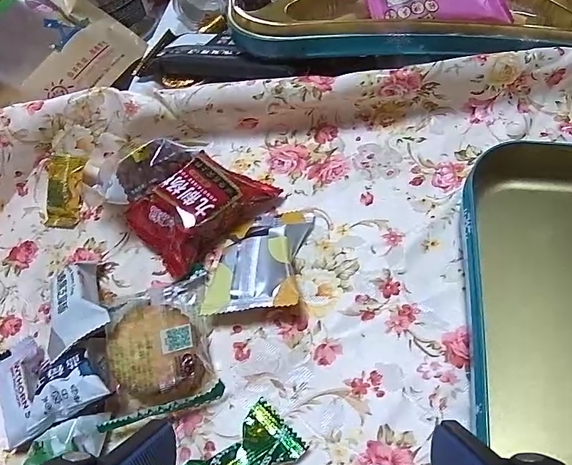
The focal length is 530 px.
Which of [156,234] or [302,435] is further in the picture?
[156,234]

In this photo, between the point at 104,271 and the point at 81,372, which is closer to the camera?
the point at 81,372

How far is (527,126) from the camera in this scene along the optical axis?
1.100 feet

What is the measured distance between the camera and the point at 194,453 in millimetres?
237

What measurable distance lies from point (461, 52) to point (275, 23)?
0.132 m

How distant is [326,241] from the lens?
11.90 inches

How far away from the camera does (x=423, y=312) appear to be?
0.874 feet

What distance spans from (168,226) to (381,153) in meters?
0.143

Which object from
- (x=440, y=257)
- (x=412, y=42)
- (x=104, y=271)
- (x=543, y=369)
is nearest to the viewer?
(x=543, y=369)

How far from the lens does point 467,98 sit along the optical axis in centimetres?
34.0

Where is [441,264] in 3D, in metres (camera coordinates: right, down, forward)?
(0.085, 0.017, 0.282)

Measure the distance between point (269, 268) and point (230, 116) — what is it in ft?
0.400

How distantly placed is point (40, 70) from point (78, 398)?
0.816ft

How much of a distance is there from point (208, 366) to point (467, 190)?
0.161 metres

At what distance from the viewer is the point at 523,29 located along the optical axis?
1.119ft

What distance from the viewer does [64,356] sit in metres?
0.253

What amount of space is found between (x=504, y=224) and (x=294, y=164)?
137 mm

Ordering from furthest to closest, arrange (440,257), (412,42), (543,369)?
(412,42)
(440,257)
(543,369)

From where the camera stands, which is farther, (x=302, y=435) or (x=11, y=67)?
(x=11, y=67)

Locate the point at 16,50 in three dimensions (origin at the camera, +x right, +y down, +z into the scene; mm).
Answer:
(-203, -143, 349)

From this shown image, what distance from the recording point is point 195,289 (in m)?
0.294

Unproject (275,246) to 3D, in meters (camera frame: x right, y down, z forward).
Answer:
(-0.006, 0.007, 0.284)

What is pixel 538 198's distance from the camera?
0.293m
